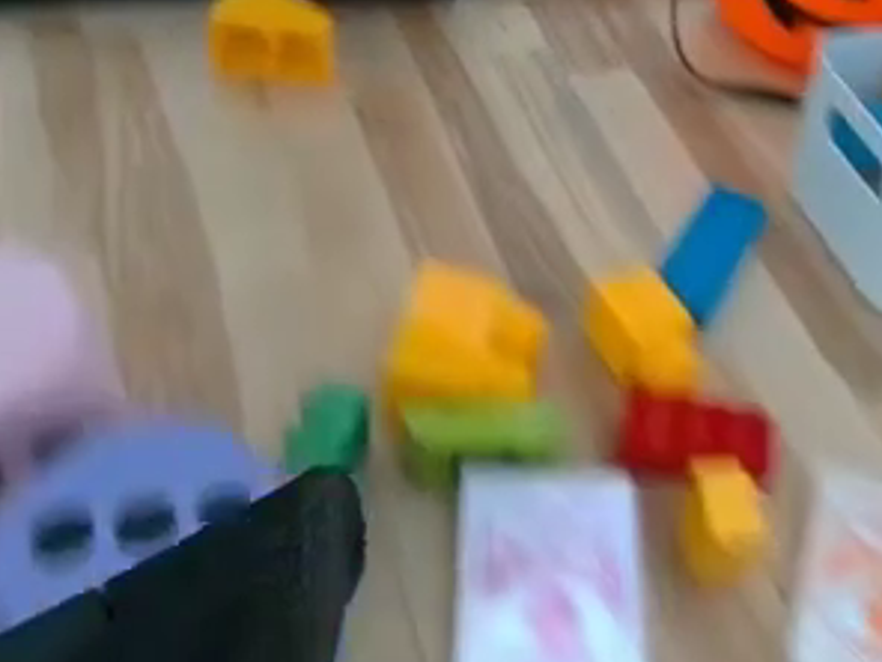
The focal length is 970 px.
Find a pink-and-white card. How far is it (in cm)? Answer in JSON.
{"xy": [549, 600], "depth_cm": 33.9}
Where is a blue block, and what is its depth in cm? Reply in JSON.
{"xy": [701, 263], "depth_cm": 47.4}
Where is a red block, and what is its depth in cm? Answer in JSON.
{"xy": [674, 427], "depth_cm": 39.2}
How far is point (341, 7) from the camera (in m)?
0.597
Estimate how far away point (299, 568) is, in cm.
8.9
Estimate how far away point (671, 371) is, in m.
0.411
